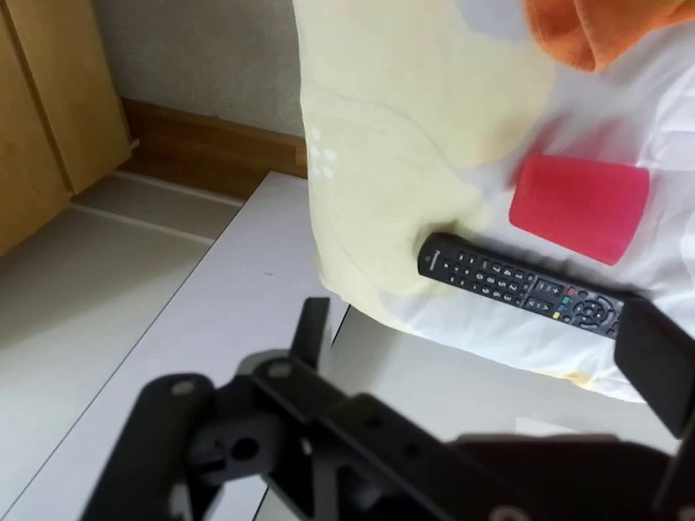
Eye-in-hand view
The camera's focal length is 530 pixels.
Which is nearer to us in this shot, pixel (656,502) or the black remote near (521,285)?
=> pixel (656,502)
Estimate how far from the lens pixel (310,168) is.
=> ~0.525 m
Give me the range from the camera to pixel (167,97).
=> ~1.395 m
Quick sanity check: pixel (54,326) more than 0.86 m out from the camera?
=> yes
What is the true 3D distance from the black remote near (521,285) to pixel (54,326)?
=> ~0.971 m
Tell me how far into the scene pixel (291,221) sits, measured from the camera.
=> ~1.273 m
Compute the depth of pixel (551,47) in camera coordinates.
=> ~0.349 m
